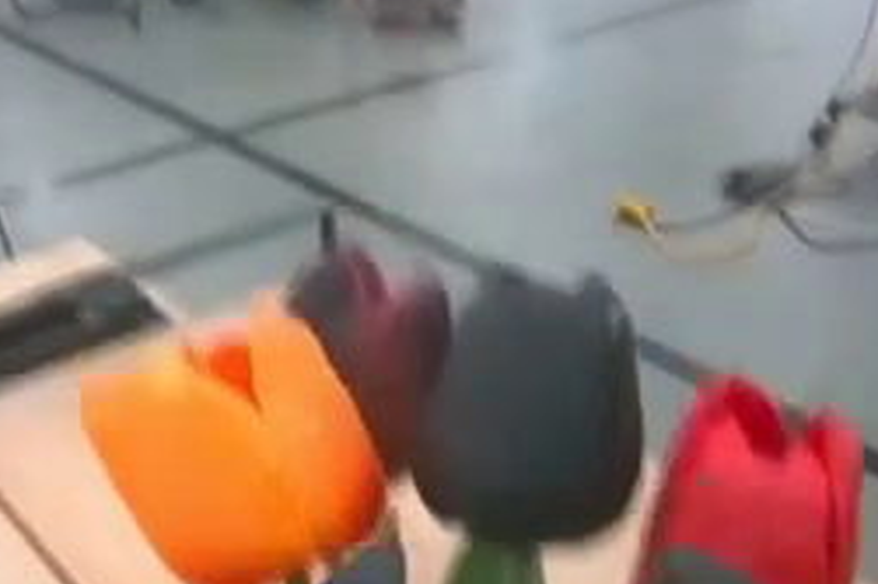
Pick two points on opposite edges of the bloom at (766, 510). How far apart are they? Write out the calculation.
Real size ≈ 3.1 cm
Endpoints: (657, 505), (859, 515)
Size in the image = sqrt((859 - 657)^2 + (515 - 505)^2) = 202 px
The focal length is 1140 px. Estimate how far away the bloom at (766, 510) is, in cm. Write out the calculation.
Distance = focal length * real size / size in the image = 1140 * 3.1 / 202 = 17.5 cm
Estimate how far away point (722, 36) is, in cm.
403.3
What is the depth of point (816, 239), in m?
2.75
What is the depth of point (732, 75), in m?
3.70
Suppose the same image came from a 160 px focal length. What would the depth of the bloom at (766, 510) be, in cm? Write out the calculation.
Distance = focal length * real size / size in the image = 160 * 3.1 / 202 = 2.5 cm
